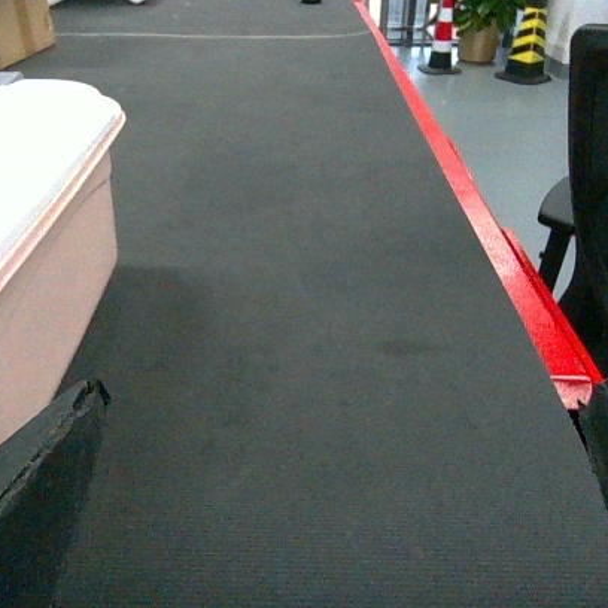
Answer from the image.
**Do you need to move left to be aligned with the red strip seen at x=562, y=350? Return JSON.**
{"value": false}

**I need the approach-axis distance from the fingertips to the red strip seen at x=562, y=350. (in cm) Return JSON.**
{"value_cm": 28.1}

